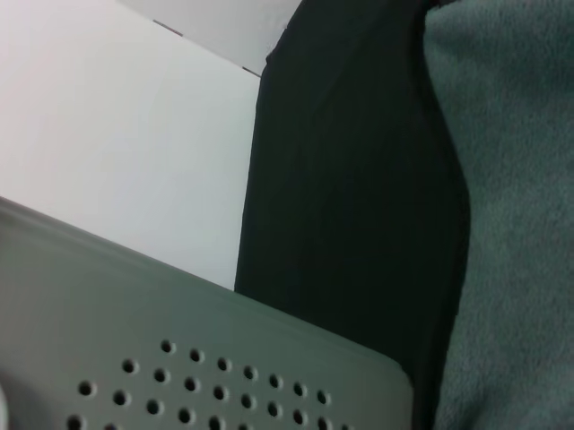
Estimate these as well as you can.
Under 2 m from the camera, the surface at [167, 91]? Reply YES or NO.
YES.
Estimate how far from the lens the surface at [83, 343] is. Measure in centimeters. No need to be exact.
16 cm.
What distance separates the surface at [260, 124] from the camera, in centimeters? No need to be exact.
67 cm.
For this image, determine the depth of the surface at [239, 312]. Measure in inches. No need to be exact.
8 in.
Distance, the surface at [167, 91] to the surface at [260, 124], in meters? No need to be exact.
0.12 m.
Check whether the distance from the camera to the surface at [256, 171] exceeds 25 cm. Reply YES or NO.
YES.
